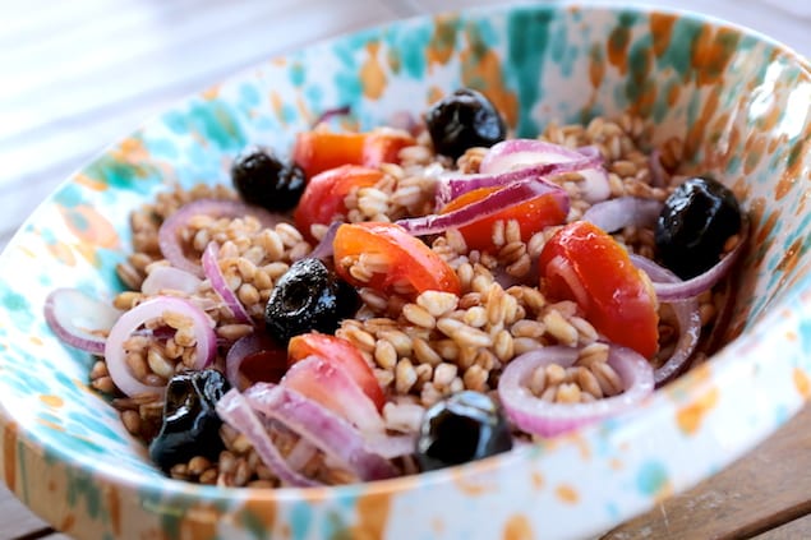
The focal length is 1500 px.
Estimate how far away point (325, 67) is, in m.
0.464
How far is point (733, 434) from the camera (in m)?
0.290
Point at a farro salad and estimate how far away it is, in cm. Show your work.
Position in the image: (408, 299)
Opposite edges: (65, 340), (745, 232)
Apparent size = sqrt((745 - 65)^2 + (340 - 232)^2) = 689 px
Real size: about 16.8 cm
Depth = focal length * real size / apparent size = 1500 * 16.8 / 689 = 36.6 cm
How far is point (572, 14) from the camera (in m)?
0.445
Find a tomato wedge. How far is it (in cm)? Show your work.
Position in the image: (602, 285)
Opposite edges: (554, 235), (658, 346)
Apparent size = sqrt((658 - 554)^2 + (346 - 235)^2) = 152 px
Real size: about 3.5 cm
Depth = focal length * real size / apparent size = 1500 * 3.5 / 152 = 34.5 cm
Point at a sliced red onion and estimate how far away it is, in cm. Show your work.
Position in the image: (485, 207)
Opposite edges: (405, 229), (561, 188)
Apparent size = sqrt((561 - 405)^2 + (229 - 188)^2) = 161 px
Real size: about 4.0 cm
Depth = focal length * real size / apparent size = 1500 * 4.0 / 161 = 37.3 cm
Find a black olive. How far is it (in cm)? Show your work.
Position in the image: (696, 226)
Opposite edges: (673, 271), (718, 181)
Apparent size = sqrt((718 - 673)^2 + (271 - 181)^2) = 101 px
Real size: about 2.5 cm
Depth = focal length * real size / apparent size = 1500 * 2.5 / 101 = 37.1 cm
